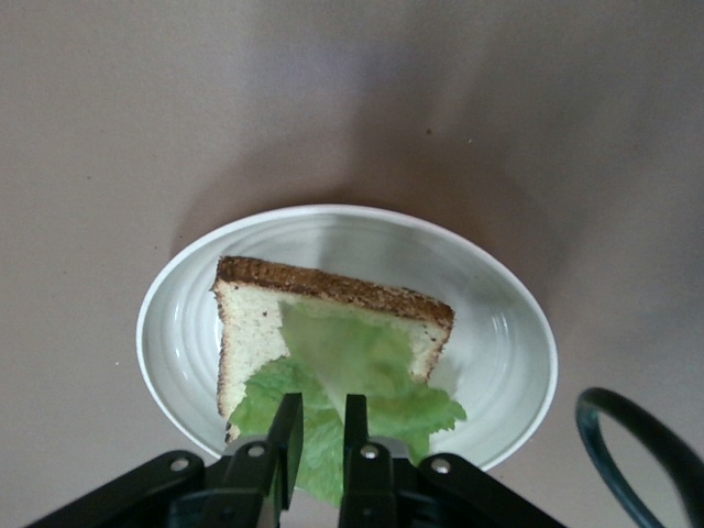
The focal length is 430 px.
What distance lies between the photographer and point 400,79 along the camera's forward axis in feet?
0.489

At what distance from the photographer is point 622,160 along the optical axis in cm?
15.8

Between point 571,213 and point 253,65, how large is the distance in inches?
5.34

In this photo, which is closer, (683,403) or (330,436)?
(330,436)

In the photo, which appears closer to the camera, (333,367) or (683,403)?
(333,367)

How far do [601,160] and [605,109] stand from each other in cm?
1.9

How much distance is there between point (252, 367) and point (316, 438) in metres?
0.056

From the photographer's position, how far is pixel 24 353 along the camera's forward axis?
0.824 feet

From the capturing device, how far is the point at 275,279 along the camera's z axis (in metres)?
0.180

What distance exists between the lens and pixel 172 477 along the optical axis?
0.104 m

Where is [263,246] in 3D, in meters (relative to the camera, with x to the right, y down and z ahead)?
(-0.038, -0.008, 0.178)

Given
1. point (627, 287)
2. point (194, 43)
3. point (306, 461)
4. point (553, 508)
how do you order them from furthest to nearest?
point (553, 508), point (627, 287), point (306, 461), point (194, 43)

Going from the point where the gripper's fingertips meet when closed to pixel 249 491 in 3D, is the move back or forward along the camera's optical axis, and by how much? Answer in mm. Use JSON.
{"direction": "back", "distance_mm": 68}

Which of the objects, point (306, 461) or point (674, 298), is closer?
point (306, 461)

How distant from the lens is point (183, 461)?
111 millimetres

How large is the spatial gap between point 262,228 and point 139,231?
0.220 ft

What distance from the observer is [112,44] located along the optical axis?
15.0 centimetres

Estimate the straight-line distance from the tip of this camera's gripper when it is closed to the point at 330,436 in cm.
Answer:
1.0

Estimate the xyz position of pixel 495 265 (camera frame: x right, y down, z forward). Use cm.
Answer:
(5.5, 0.0, 16.7)

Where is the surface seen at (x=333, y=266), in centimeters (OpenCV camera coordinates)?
(-0.9, 0.0, 18.2)

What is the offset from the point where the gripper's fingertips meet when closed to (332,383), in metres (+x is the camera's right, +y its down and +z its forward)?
(0.002, -0.011, 0.015)

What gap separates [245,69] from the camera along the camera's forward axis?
152 mm

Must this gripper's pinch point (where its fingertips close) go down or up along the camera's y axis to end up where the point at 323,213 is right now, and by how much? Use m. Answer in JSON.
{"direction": "up", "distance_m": 0.079}

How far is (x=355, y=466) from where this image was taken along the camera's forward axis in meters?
0.111

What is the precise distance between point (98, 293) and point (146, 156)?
0.289 feet

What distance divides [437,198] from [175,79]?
0.358 ft

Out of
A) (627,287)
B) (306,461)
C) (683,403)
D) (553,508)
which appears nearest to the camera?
(306,461)
